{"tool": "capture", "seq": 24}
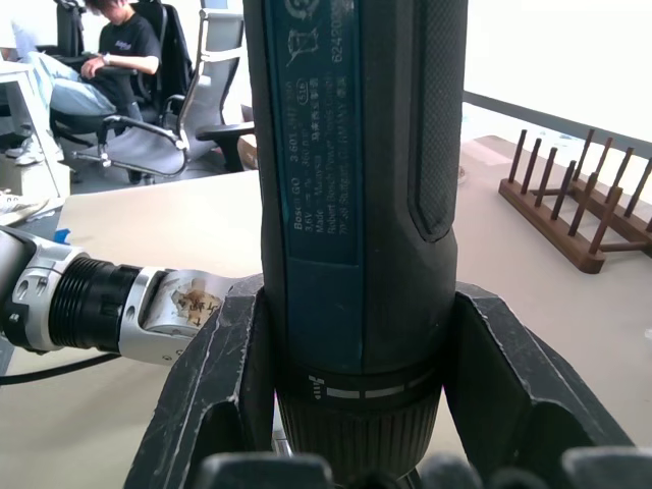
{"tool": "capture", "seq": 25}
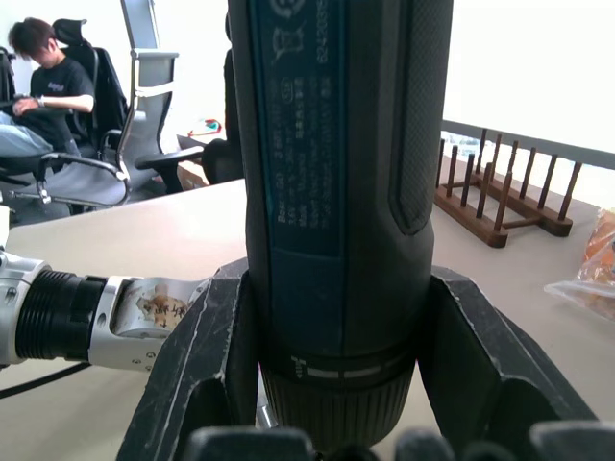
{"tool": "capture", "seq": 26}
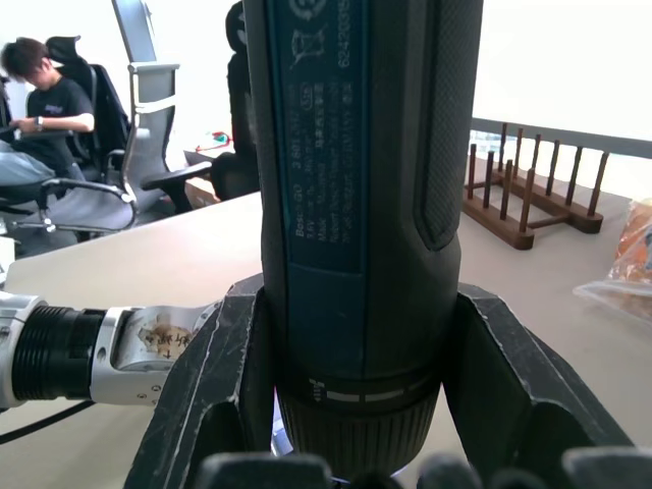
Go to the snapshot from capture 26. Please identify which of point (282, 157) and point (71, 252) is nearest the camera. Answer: Point (282, 157)
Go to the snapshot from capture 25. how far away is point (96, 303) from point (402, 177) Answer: 24.3 cm
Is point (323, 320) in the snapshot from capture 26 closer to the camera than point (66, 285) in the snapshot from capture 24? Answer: Yep
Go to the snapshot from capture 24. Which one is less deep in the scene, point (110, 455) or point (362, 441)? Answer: Point (362, 441)
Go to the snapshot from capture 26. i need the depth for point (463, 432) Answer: 7.7 cm
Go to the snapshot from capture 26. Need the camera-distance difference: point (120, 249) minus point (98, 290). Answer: 9.6 cm
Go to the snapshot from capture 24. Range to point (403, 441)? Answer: 8.2 cm
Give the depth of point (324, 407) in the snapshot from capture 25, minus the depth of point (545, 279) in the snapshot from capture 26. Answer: -35.2 cm
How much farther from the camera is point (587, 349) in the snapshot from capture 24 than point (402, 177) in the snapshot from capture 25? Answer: 28.3 cm
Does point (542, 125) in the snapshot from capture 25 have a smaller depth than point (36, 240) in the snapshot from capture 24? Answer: Nope
